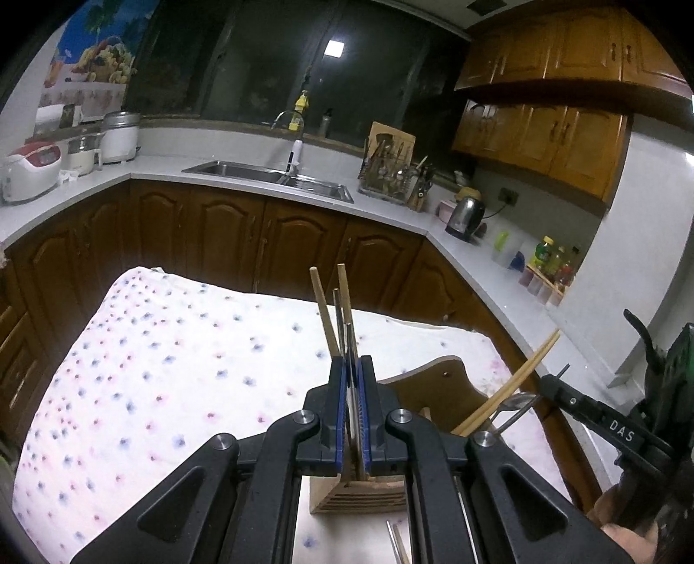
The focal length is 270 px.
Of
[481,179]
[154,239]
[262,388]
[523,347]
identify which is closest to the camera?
[262,388]

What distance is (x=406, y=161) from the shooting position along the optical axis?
135.5 cm

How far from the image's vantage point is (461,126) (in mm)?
1385

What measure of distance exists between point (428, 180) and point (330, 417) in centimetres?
152.9

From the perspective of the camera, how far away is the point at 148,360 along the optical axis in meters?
0.273

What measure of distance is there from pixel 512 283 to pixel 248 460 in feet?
3.543

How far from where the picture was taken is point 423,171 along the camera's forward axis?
137.6 cm

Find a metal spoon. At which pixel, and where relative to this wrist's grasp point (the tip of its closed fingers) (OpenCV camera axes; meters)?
[516, 400], offset (0.139, 0.052, 0.051)

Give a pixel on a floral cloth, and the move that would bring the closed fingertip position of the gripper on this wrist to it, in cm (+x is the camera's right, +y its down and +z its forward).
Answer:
(174, 369), offset (-23.0, 5.9, 15.0)

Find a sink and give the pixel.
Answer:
(269,176)

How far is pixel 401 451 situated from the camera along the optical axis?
68 millimetres

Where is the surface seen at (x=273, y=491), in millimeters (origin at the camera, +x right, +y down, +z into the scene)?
(-18, 46, 48)

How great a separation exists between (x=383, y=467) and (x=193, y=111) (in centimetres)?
201.0

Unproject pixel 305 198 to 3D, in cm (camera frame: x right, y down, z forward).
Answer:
(-18.6, -39.6, 101.1)

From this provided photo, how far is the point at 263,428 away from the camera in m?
0.267

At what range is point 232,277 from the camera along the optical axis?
3.836 feet

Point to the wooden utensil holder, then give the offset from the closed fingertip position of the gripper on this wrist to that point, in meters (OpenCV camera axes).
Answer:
(360, 499), offset (0.007, 0.130, 0.041)

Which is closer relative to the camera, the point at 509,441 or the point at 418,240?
the point at 509,441

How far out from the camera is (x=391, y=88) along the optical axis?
1328 mm

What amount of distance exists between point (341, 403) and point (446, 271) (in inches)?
37.68

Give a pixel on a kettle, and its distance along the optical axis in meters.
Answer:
(464,217), 1.191 meters

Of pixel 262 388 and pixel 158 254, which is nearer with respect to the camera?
pixel 262 388
